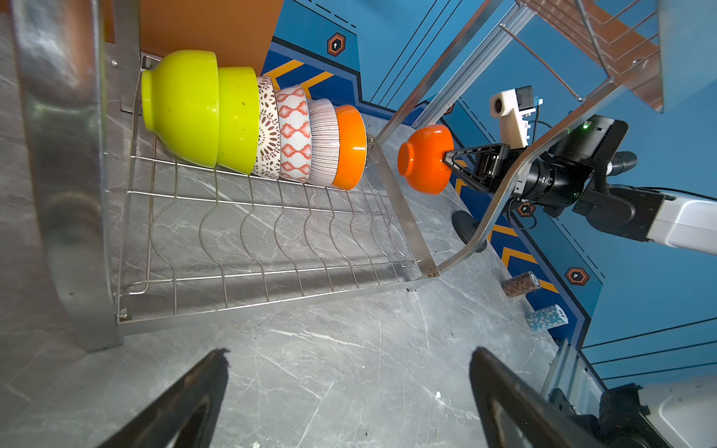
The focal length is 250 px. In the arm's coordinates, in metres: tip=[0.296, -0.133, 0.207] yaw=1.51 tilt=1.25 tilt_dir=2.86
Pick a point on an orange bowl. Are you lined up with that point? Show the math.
Orange bowl: at (352, 131)
Spot straight below the gripper: (231, 414)
Offset right in the image ≈ 0.041 m
Offset up in the image ≈ 0.272 m
Image right, in the arm's axes = (cos(yaw), sin(yaw)) = (cos(1.51), sin(1.51)) = (0.061, 0.998)
Image up, in the arm's axes = (-sin(yaw), cos(yaw)) = (-0.998, 0.061)
Move = offset right × image right + offset up × image up = 0.041 × (0.061, 0.998) + 0.272 × (-0.998, 0.061) = (-0.269, 0.058) m
New position = tip + move = (0.296, -0.133) + (-0.269, 0.058) = (0.027, -0.075) m
Distance to move = √((-0.269)² + 0.058²) = 0.275 m
Lined up (within 0.02 m)? 0.275 ≥ 0.02, so no
